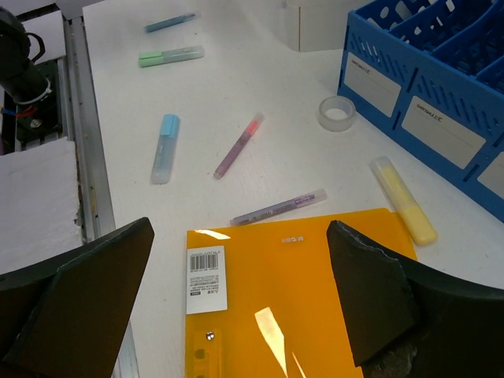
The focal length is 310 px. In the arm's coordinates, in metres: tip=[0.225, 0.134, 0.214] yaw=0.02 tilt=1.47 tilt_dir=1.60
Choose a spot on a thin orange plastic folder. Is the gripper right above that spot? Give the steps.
Thin orange plastic folder: at (276, 323)
Where the gripper would land: (262, 314)
Offset right in the image ≈ 0.014 m
Offset up in the image ≈ -0.008 m
Image right, in the arm's axes = (cos(yaw), sin(yaw)) = (cos(0.02), sin(0.02)) = (1.000, 0.020)
Image up, in the arm's axes = (-sin(yaw), cos(yaw)) = (-0.020, 1.000)
Move = offset right × image right + offset up × image up = 0.014 × (1.000, 0.020) + (-0.008) × (-0.020, 1.000) = (0.014, -0.008) m
Goal = tip + move = (0.225, 0.134) + (0.014, -0.008) = (0.239, 0.126) m
Length of the move = √(0.014² + (-0.008)²) = 0.016 m
Lined up (within 0.02 m)? 0.016 < 0.02, so yes
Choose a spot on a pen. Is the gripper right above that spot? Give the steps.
Pen: at (257, 120)
Where the gripper would land: (262, 314)
Offset right in the image ≈ -0.005 m
Offset up in the image ≈ 0.270 m
Image right, in the arm's axes = (cos(yaw), sin(yaw)) = (cos(0.02), sin(0.02)) = (1.000, 0.020)
Image up, in the arm's axes = (-sin(yaw), cos(yaw)) = (-0.020, 1.000)
Move = offset right × image right + offset up × image up = -0.005 × (1.000, 0.020) + 0.270 × (-0.020, 1.000) = (-0.010, 0.270) m
Goal = tip + move = (0.225, 0.134) + (-0.010, 0.270) = (0.215, 0.404) m
Length of the move = √((-0.010)² + 0.270²) = 0.270 m
Lined up (within 0.02 m)? 0.270 ≥ 0.02, so no
